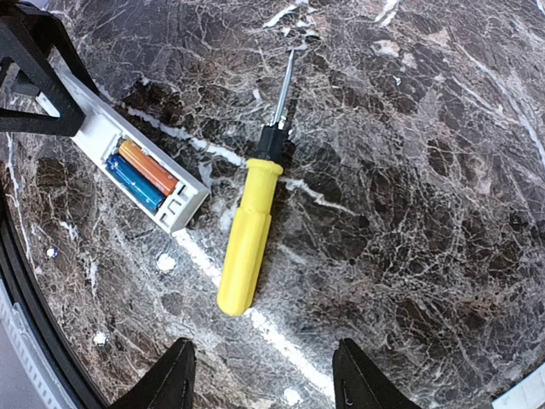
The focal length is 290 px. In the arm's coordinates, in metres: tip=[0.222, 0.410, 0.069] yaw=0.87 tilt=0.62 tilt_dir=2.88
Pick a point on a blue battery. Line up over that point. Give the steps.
Blue battery: pixel (123, 172)
Going straight down, the gripper lands at: (296, 314)
Offset right in the image ≈ -0.089 m
Offset up in the image ≈ 0.076 m
Image right, in the arm's axes = (cos(yaw), sin(yaw)) = (cos(0.87), sin(0.87)) = (0.645, 0.764)
Image up, in the arm's axes = (-sin(yaw), cos(yaw)) = (-0.764, 0.645)
Move = offset right × image right + offset up × image up = -0.089 × (0.645, 0.764) + 0.076 × (-0.764, 0.645) = (-0.115, -0.019) m
Target = tip + move = (0.222, 0.410) + (-0.115, -0.019) = (0.107, 0.391) m
Distance to move = √((-0.115)² + (-0.019)²) = 0.117 m
Lined up before moving (within 0.02 m)? 0.117 ≥ 0.02, so no
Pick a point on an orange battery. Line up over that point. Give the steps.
Orange battery: pixel (150, 169)
Going straight down, the gripper lands at: (296, 314)
Offset right in the image ≈ -0.073 m
Offset up in the image ≈ 0.077 m
Image right, in the arm's axes = (cos(yaw), sin(yaw)) = (cos(0.87), sin(0.87)) = (0.645, 0.764)
Image up, in the arm's axes = (-sin(yaw), cos(yaw)) = (-0.764, 0.645)
Move = offset right × image right + offset up × image up = -0.073 × (0.645, 0.764) + 0.077 × (-0.764, 0.645) = (-0.106, -0.006) m
Target = tip + move = (0.222, 0.410) + (-0.106, -0.006) = (0.116, 0.404) m
Distance to move = √((-0.106)² + (-0.006)²) = 0.106 m
Lined up before moving (within 0.02 m)? 0.106 ≥ 0.02, so no
